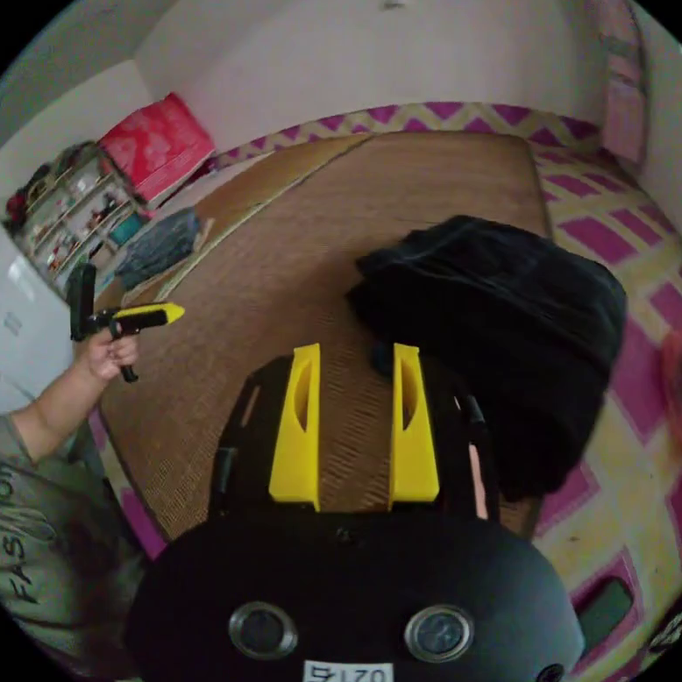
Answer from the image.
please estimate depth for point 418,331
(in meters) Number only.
0.318

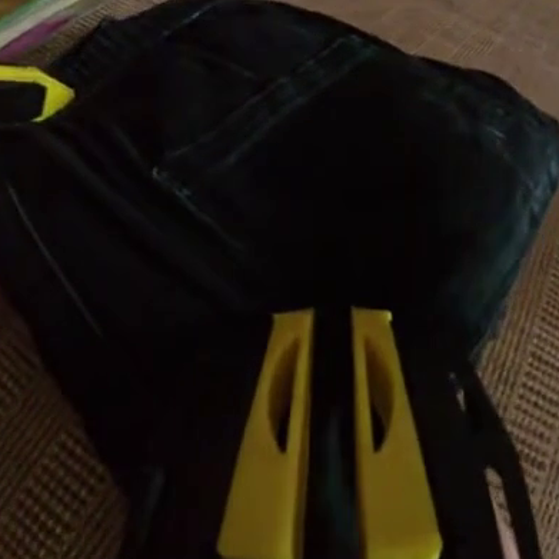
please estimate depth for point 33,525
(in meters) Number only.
0.169

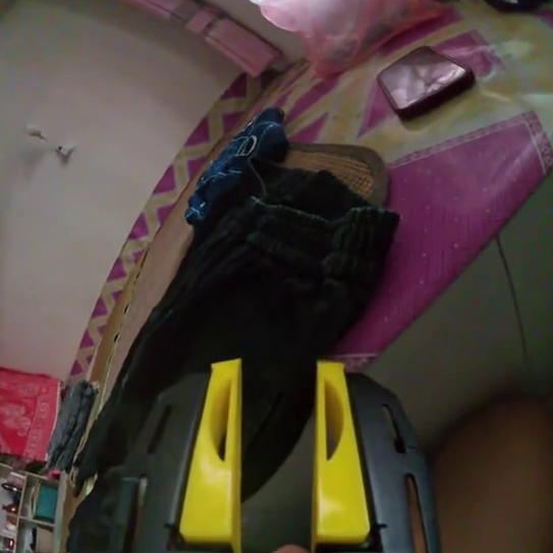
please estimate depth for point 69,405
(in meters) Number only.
0.940

